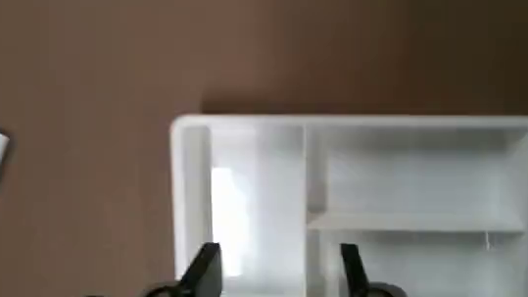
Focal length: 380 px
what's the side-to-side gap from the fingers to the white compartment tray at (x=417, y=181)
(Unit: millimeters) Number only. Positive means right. 88
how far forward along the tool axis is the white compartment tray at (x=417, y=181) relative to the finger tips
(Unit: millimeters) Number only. 112
